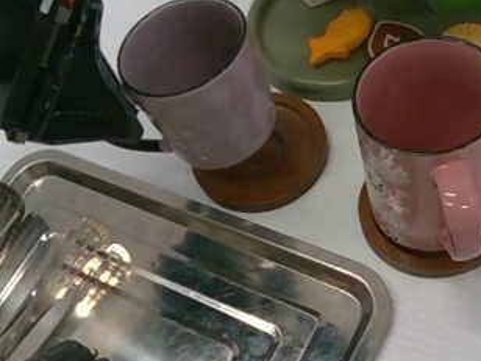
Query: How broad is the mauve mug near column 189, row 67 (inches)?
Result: The physical width of the mauve mug near column 189, row 67 comes out to 3.1 inches.
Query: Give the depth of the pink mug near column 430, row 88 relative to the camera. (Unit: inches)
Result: From the viewpoint of this photo, the pink mug near column 430, row 88 is 15.7 inches away.
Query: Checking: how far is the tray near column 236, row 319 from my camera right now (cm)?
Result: The camera sees the tray near column 236, row 319 at a depth of 47.1 centimetres.
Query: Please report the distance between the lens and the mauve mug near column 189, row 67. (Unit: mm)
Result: The range from the camera to the mauve mug near column 189, row 67 is 445 millimetres.
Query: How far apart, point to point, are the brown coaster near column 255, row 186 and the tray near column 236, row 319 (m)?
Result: The estimated distance from the tray near column 236, row 319 to the brown coaster near column 255, row 186 is 0.106 metres.
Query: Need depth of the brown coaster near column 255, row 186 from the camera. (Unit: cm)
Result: From the lens, the brown coaster near column 255, row 186 is about 51.1 centimetres away.
